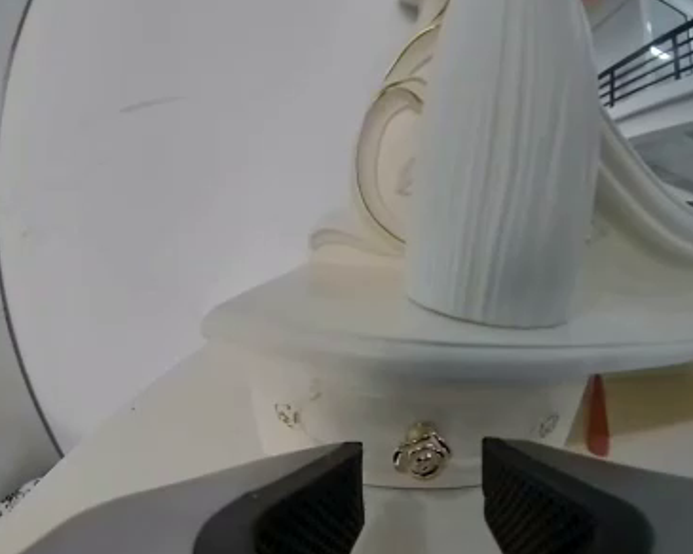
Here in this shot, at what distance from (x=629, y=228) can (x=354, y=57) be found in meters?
0.28

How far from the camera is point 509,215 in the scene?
94 mm

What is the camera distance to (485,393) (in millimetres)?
104

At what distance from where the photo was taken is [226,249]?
0.27m

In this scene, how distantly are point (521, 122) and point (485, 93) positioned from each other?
0.061 feet

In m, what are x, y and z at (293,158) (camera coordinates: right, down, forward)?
(-0.046, -0.098, 0.240)

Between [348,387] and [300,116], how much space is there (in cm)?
21.9

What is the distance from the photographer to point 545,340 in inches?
3.50

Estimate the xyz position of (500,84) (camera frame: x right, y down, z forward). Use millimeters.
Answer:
(54, -77, 90)

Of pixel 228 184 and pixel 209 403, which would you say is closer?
pixel 209 403

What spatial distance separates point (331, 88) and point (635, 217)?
10.85 inches

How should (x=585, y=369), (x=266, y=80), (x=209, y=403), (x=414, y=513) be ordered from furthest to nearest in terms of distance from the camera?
(x=266, y=80)
(x=209, y=403)
(x=414, y=513)
(x=585, y=369)

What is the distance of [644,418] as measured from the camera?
0.419 feet

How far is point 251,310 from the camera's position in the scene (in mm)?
126

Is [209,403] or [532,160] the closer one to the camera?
[532,160]

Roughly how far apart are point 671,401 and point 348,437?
11.48 inches

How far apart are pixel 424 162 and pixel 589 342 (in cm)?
10.5

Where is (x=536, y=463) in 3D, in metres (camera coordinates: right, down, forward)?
(0.048, 0.051, 0.055)

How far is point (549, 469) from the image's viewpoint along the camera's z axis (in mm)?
50

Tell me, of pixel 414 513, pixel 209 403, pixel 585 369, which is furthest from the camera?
pixel 209 403

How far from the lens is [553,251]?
92 millimetres

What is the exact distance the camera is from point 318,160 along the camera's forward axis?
9.21 inches

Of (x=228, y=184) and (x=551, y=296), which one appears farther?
(x=228, y=184)
